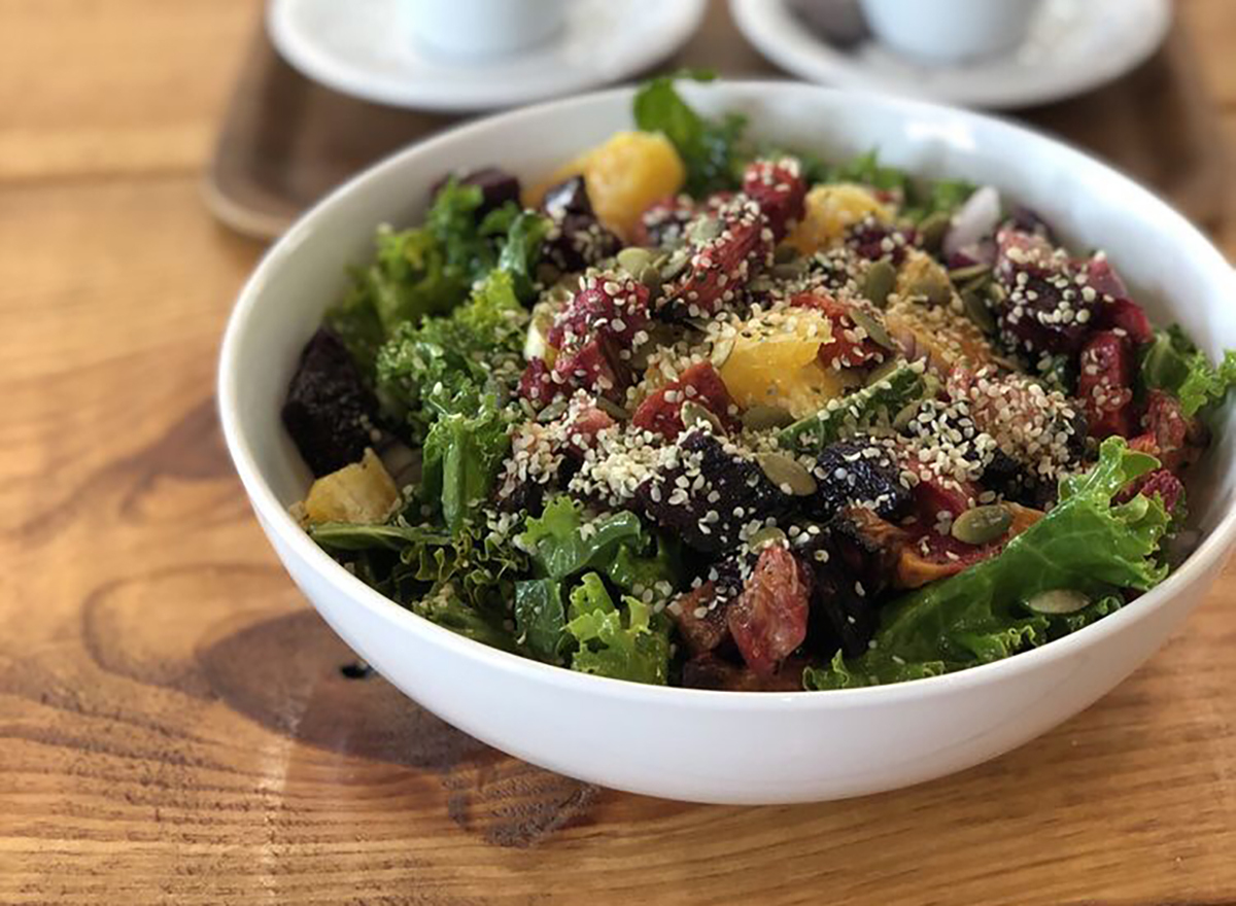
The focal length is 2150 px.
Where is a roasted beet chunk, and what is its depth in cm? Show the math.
Pixel: (329, 406)
Edge pixels: (321, 327), (334, 469)
Size in the image = sqrt((334 - 321)**2 + (469 - 327)**2) = 143 px
Real size ~ 3.0 cm
Depth = focal length * real size / size in the image = 2150 * 3.0 / 143 = 45.1 cm
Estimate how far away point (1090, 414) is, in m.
0.428
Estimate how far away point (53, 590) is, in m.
0.464
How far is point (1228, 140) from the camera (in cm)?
59.5
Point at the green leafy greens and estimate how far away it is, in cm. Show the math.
Pixel: (1016, 577)
Edge pixels: (809, 688), (1157, 499)
Size in the image = sqrt((1157 - 809)**2 + (688 - 499)**2) = 396 px
Real size ~ 7.1 cm
Depth = focal length * real size / size in the image = 2150 * 7.1 / 396 = 38.5 cm
